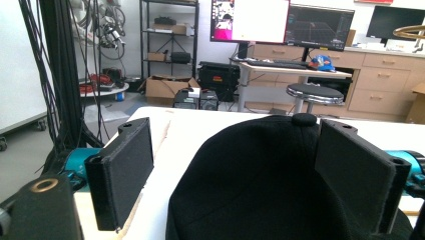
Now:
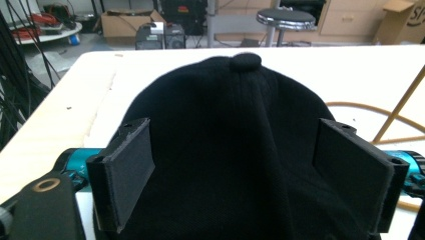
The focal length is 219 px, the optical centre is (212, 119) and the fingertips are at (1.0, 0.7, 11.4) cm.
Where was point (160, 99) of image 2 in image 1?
[233, 143]
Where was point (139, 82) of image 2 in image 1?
[190, 134]
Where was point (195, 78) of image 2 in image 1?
[263, 128]
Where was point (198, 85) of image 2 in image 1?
[265, 135]
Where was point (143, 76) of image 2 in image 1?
[193, 130]
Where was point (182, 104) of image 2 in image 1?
[251, 149]
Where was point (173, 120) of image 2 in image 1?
[242, 161]
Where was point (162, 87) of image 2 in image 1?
[234, 133]
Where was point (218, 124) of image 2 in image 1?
[279, 167]
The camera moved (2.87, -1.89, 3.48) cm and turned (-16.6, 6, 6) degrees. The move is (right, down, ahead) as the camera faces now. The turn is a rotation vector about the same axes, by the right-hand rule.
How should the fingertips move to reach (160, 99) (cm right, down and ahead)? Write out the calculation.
In image 1: (233, 143)
Lens distortion: small
With the camera's turn undone = (233, 143) rotated by (16.6, -6, -6) degrees = (209, 78)
Shift in x = 209 - 160 = 49 px
Pixels from centre = 209 - 212 = -3 px
Depth = (focal length * move right - pixels from centre * move ahead) / shift = (219 * 2.87 - (-3) * 3.48) / 49 = (628.53 - (-10.44)) / 49 = 638.97 / 49 = 13.0 cm
Right of the camera = (x - centre x) * depth / focal length = (160 - 212) * 13.0 / 219 = -3.1 cm
Down from the camera = (y - centre y) * depth / focal length = (99 - 119) * 13.0 / 219 = -1.2 cm
Offset = (right, down, depth) - fingertips = (-3.1, -1.2, 13.0) - (1.0, 0.7, 11.4) = (-4.1, -1.9, 1.6) cm
Between the fingers? no
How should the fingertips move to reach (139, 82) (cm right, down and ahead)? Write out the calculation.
In image 1: (190, 134)
Lens distortion: small
With the camera's turn undone = (190, 134) rotated by (16.6, -6, -6) degrees = (164, 73)
Shift in x = 164 - 139 = 25 px
Pixels from centre = 164 - 212 = -48 px
Depth = (focal length * move right - pixels from centre * move ahead) / shift = (219 * 2.87 - (-48) * 3.48) / 25 = (628.53 - (-167.04)) / 25 = 795.57 / 25 = 31.8 cm
Right of the camera = (x - centre x) * depth / focal length = (139 - 212) * 31.8 / 219 = -10.6 cm
Down from the camera = (y - centre y) * depth / focal length = (82 - 119) * 31.8 / 219 = -5.4 cm
Offset = (right, down, depth) - fingertips = (-10.6, -5.4, 31.8) - (1.0, 0.7, 11.4) = (-11.6, -6.1, 20.4) cm
Between the fingers? no
